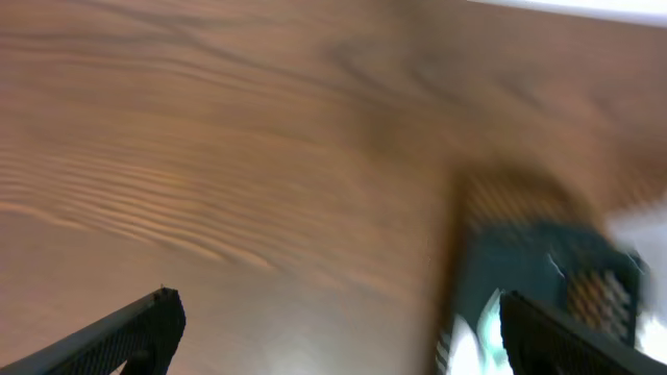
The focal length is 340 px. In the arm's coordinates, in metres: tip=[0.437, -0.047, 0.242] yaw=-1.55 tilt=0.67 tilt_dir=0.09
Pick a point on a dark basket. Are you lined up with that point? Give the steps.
Dark basket: pixel (542, 259)
Going straight down, the gripper lands at: (347, 273)
Offset right in the picture ≈ 0.191 m
Offset up in the picture ≈ 0.014 m
Picture right, in the arm's axes = (cos(yaw), sin(yaw)) = (cos(-1.55), sin(-1.55)) = (0.021, -1.000)
Picture up, in the arm's axes = (-sin(yaw), cos(yaw)) = (1.000, 0.021)
Move = offset right * picture right + offset up * picture up = 0.191 * (0.021, -1.000) + 0.014 * (1.000, 0.021) = (0.018, -0.191) m
Target = tip + move = (0.437, -0.047) + (0.018, -0.191) = (0.455, -0.238) m
Distance to move = sqrt(0.018^2 + (-0.191)^2) = 0.192 m
Lined up (within 0.02 m)? 0.192 >= 0.02, so no
